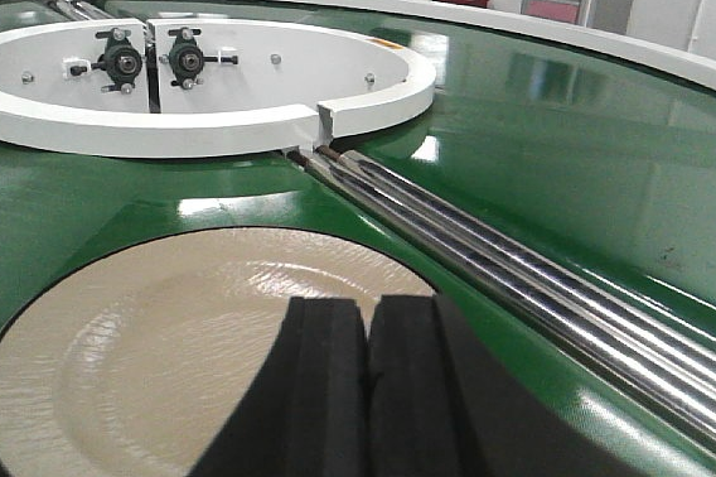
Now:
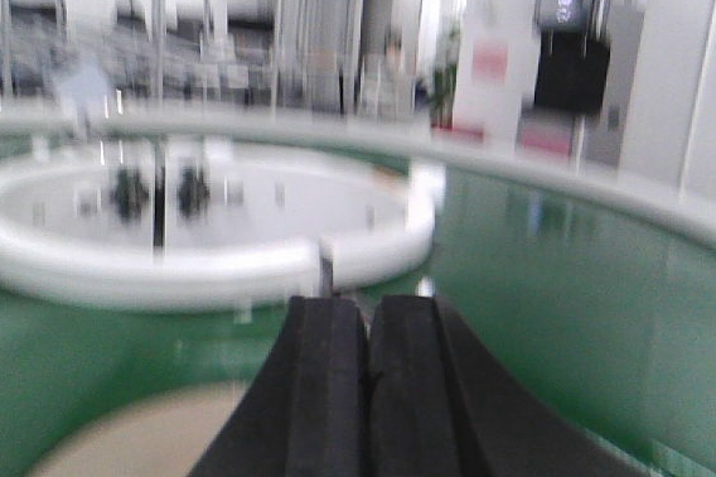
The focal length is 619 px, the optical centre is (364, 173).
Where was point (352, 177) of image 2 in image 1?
[350, 38]
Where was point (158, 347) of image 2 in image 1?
[158, 196]
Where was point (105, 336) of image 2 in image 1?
[105, 187]
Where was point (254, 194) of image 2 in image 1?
[248, 58]
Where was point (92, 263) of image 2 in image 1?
[85, 118]
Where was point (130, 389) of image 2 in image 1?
[133, 232]
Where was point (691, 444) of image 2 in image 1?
[686, 270]
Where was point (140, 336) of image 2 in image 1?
[140, 186]
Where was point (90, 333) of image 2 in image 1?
[89, 185]
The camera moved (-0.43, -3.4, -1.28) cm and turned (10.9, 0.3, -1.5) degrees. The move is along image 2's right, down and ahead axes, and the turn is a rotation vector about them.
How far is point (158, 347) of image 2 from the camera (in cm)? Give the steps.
In image 1: (158, 196)
Lens distortion: small
With the camera's turn undone = (158, 196) rotated by (-10.9, -0.3, 1.5) degrees = (147, 311)
Shift in y = 311 - 347 = -36 px
Pixels from centre = 311 - 173 = 138 px
Depth = (focal length * move down - pixels from centre * move ahead) / shift = (619 * (-3.4) - 138 * (-1.28)) / (-36) = (-2104.6 - (-176.64)) / (-36) = -1927.96 / (-36) = 53.6 cm
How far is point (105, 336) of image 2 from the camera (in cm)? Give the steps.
In image 1: (105, 187)
Lens distortion: small
With the camera's turn undone = (105, 187) rotated by (-10.9, -0.3, 1.5) degrees = (94, 300)
Shift in y = 300 - 336 = -36 px
Pixels from centre = 300 - 173 = 127 px
Depth = (focal length * move down - pixels from centre * move ahead) / shift = (619 * (-3.4) - 127 * (-1.28)) / (-36) = (-2104.6 - (-162.56)) / (-36) = -1942.04 / (-36) = 53.9 cm
